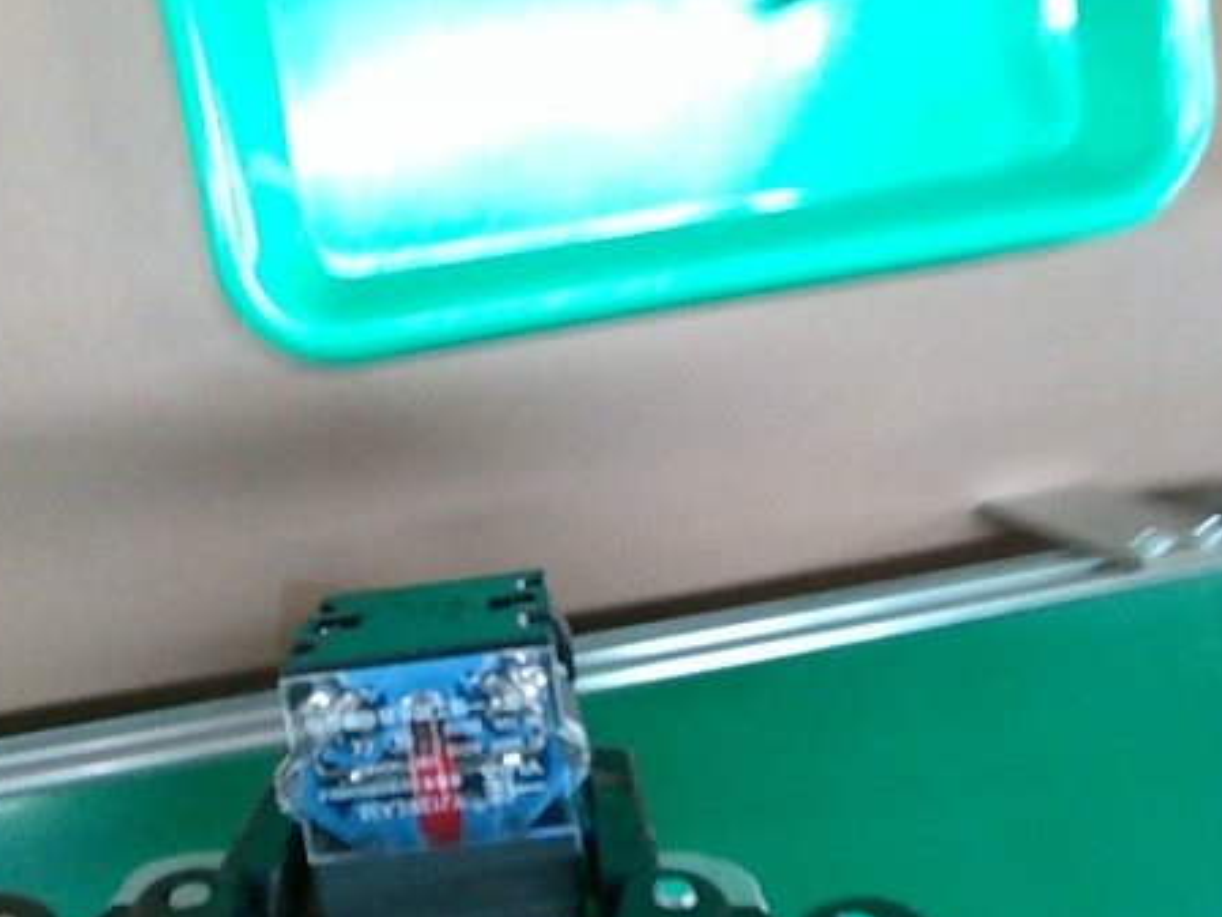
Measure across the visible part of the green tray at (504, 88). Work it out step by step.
Physical span ≈ 25.4 cm
Edge pixels: (180, 66), (1209, 66)
Apparent span = 1209 - 180 = 1029 px
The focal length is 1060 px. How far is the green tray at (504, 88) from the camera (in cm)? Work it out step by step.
Distance from the camera = focal length * physical span / apparent span = 1060 * 25.4 / 1029 = 26.2 cm
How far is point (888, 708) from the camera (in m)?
0.23
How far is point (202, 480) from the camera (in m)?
0.28
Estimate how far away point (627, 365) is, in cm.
28.8
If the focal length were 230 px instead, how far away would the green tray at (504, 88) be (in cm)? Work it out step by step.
Distance from the camera = focal length * physical span / apparent span = 230 * 25.4 / 1029 = 5.7 cm
